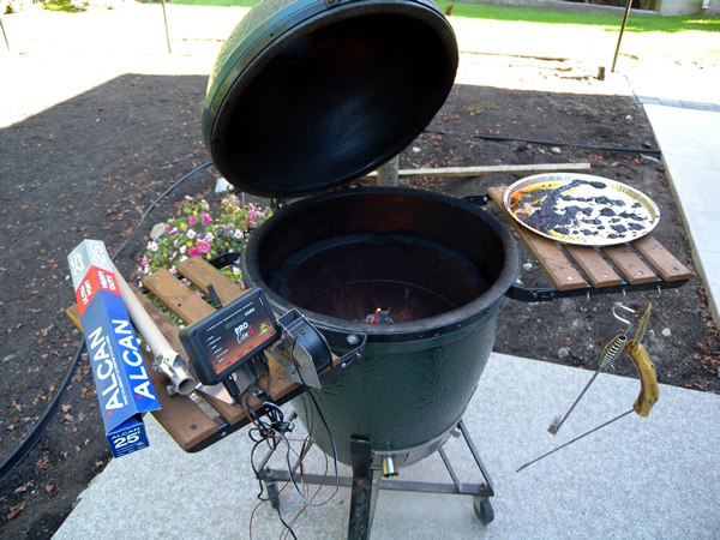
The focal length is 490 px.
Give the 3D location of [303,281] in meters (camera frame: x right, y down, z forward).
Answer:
(-0.23, 0.05, 1.99)

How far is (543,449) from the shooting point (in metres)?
2.25

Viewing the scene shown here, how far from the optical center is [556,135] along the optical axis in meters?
5.02

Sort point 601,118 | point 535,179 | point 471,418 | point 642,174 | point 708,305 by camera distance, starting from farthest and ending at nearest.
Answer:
point 601,118 → point 642,174 → point 708,305 → point 471,418 → point 535,179

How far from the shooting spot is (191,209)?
3277 mm

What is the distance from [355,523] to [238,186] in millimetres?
1190

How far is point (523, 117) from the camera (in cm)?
539

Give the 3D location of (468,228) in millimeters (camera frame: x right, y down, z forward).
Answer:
(414, -158, 1861)

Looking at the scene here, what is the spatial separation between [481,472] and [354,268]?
38.4 inches

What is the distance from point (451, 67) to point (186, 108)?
209 inches

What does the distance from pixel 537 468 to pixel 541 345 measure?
102 centimetres

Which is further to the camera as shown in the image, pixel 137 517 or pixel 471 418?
pixel 471 418

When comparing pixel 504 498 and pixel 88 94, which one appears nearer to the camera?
pixel 504 498

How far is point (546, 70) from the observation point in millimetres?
7043

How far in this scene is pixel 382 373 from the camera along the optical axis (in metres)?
1.42

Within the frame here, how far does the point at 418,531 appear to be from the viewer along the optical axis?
1.96 metres

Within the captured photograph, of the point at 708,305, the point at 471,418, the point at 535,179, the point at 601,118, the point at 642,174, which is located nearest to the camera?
the point at 535,179

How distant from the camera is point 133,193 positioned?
4.41 meters

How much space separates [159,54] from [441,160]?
234 inches

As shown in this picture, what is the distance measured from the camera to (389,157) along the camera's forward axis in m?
1.86

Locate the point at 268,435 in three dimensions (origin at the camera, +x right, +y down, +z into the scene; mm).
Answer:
(-220, 396, 1171)

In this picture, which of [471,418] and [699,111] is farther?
[699,111]

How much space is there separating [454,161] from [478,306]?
3412 millimetres
